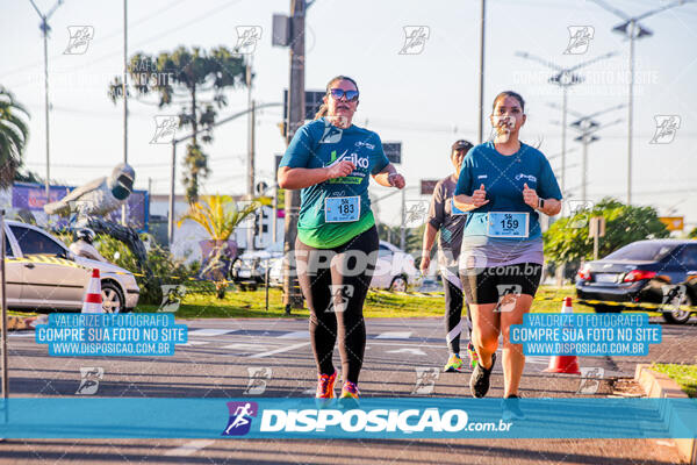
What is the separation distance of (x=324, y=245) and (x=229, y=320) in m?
9.12

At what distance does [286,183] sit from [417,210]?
399cm

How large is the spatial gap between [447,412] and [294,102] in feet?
32.8

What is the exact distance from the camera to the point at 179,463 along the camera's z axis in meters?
3.47

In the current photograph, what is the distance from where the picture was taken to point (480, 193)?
4.16m

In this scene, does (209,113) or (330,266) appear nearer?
(330,266)

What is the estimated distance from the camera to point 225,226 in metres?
16.5

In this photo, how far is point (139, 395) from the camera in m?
5.11

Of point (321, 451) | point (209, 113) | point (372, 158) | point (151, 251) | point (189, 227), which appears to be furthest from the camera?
point (189, 227)

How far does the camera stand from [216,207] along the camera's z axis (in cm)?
1653

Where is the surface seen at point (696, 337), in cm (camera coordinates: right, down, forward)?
(558, 169, 1137)

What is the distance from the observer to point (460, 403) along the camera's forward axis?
16.0 feet

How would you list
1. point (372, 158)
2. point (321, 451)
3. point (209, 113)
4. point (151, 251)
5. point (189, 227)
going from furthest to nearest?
point (189, 227) → point (151, 251) → point (209, 113) → point (372, 158) → point (321, 451)

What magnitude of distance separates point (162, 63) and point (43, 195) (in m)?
5.35

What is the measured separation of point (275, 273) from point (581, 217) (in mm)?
7722

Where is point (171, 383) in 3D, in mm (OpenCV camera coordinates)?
(-1431, 1215, 5727)

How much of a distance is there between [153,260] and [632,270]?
9321mm

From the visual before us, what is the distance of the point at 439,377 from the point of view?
20.4 ft

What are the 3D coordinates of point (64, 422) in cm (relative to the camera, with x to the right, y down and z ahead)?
(-166, 111, 415)

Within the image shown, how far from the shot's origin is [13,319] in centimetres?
1015

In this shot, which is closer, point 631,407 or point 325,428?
point 325,428

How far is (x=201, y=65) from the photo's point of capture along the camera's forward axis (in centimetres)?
948

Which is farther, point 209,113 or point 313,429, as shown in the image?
point 209,113
